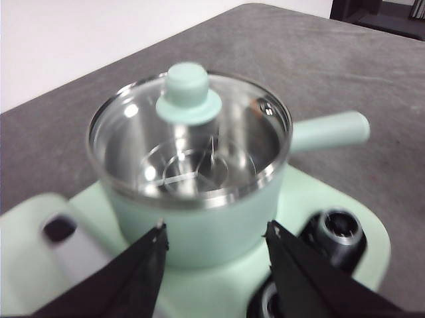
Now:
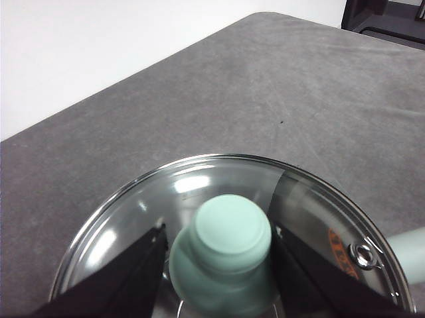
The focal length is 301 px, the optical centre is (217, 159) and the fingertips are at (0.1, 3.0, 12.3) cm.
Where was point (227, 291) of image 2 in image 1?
[189, 111]
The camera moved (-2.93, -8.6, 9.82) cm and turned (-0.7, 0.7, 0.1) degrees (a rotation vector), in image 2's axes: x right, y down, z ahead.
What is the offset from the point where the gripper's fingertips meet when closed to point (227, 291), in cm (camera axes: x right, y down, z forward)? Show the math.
In image 1: (189, 111)
Lens distortion: small
Without the rotation = (189, 111) rotated by (0.7, -0.7, -0.1) degrees = (185, 107)
Disparity in y = 107 - 291 = -184 px
Pixels from centre = 107 - 159 = -52 px
Depth = (focal length * move down - pixels from centre * move ahead) / disparity = (301 * (-8.6) - (-52) * 9.82) / (-184) = (-2588.6 - (-510.64)) / (-184) = -2077.96 / (-184) = 11.3 cm
Right of the camera = (x - centre x) * depth / focal length = (227 - 217) * 11.3 / 301 = 0.4 cm
Down from the camera = (y - centre y) * depth / focal length = (291 - 159) * 11.3 / 301 = 5.0 cm
From the fingertips = (right, down, depth) - fingertips = (0.4, 5.0, 11.3) - (0.1, 3.0, 12.3) = (0.3, 2.0, -1.0) cm
Between the fingers? maybe
